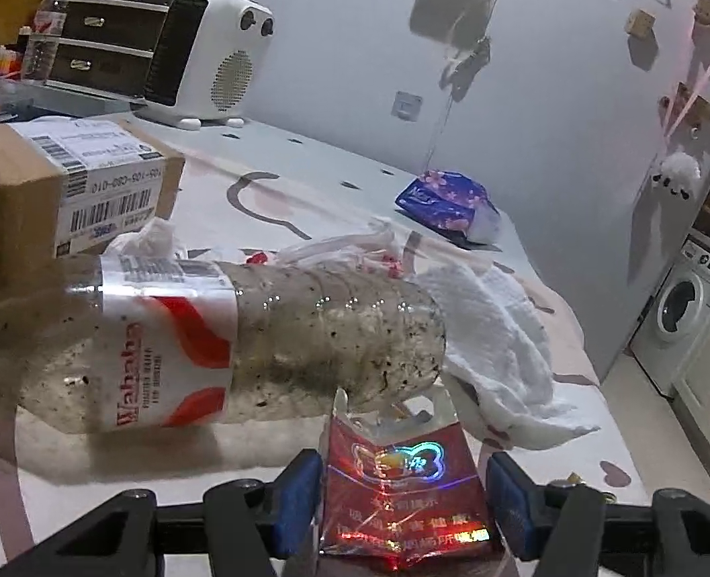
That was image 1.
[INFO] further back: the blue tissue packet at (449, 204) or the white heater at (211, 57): The white heater
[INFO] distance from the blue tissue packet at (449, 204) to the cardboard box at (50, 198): 52 cm
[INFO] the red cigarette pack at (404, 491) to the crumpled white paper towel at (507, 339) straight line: 16 cm
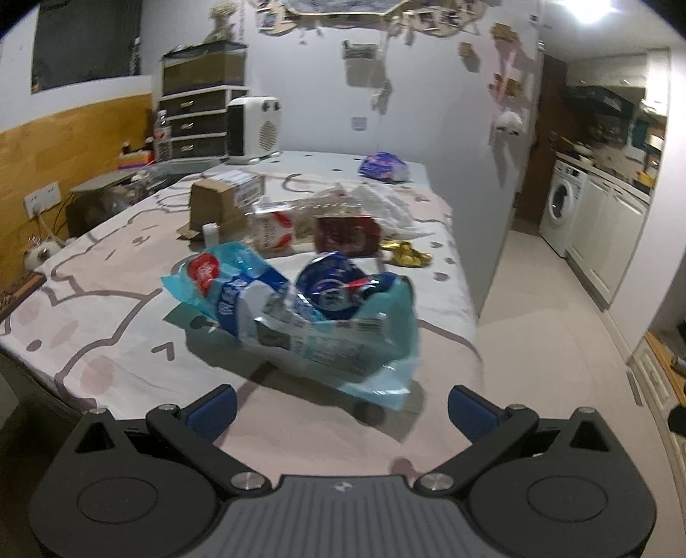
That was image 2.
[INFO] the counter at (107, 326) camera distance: 29 cm
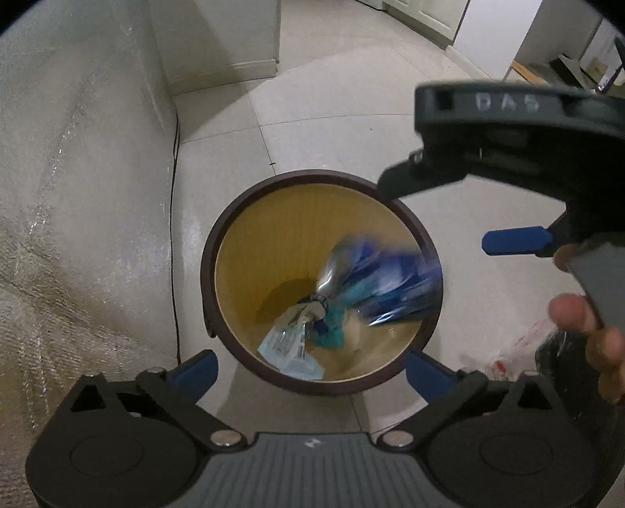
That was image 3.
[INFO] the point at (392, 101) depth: 84 cm
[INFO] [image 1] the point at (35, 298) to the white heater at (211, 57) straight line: 70 cm
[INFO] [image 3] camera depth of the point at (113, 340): 25 cm
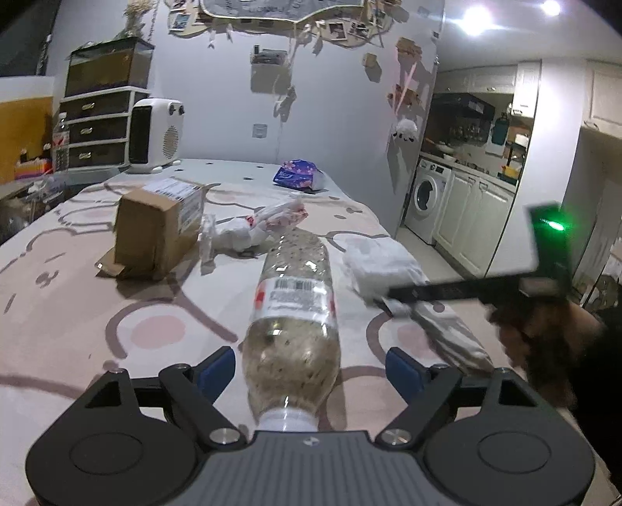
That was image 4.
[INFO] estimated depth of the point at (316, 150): 109 cm
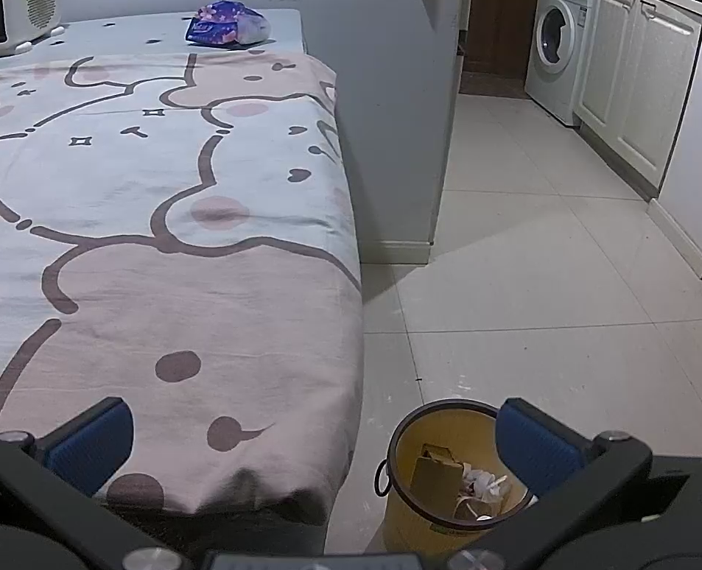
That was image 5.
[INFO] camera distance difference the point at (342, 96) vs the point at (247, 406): 111 cm
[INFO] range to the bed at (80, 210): 41 cm
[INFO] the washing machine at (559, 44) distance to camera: 271 cm
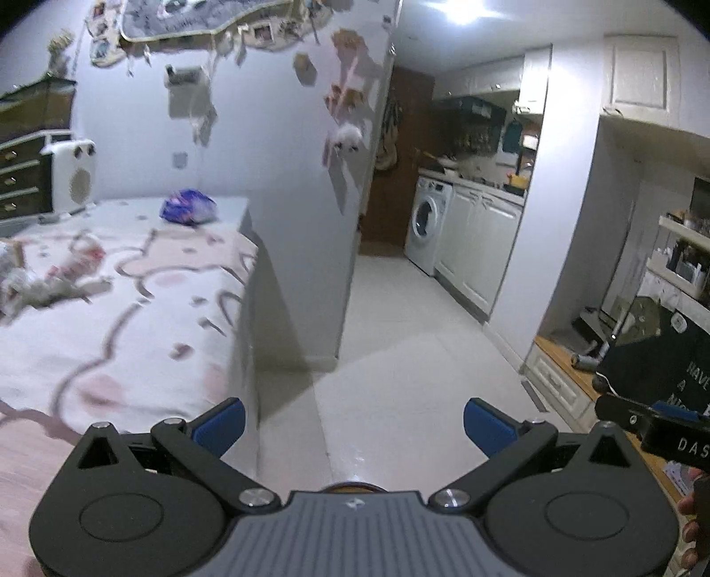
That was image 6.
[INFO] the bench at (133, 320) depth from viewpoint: 31 cm
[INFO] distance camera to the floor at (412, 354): 176 cm
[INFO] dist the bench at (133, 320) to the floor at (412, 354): 157 cm
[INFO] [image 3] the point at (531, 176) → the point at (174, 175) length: 72 cm
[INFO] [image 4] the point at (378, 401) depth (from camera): 20 cm
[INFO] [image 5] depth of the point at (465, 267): 171 cm
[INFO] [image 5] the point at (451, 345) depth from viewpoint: 143 cm
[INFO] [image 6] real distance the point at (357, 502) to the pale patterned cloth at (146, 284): 45 cm
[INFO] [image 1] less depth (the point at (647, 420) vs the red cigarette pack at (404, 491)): The red cigarette pack at (404, 491)
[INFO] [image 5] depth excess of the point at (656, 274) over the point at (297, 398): 149 cm
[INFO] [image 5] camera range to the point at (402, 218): 162 cm
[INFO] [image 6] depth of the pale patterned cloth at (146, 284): 39 cm
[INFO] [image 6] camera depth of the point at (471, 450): 121 cm
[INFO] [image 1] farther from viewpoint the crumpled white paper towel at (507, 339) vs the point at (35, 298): The crumpled white paper towel at (507, 339)
